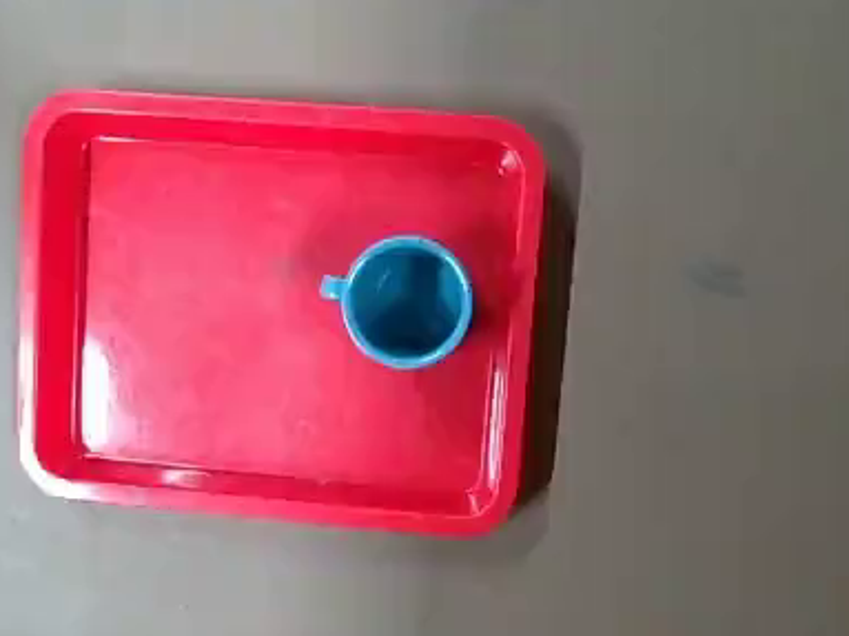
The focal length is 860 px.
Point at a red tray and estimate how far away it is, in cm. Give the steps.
Position in the image: (193, 377)
Edges: (20, 288), (530, 331)
Size in the image = √((530 − 20)² + (331 − 288)²) = 512 px
True size ≈ 33.2 cm
Distance from the camera = focal length × true size ÷ size in the image = 860 × 33.2 ÷ 512 = 55.8 cm
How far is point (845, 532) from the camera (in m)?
0.568
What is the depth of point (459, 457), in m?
0.578
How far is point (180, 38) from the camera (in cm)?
55.9
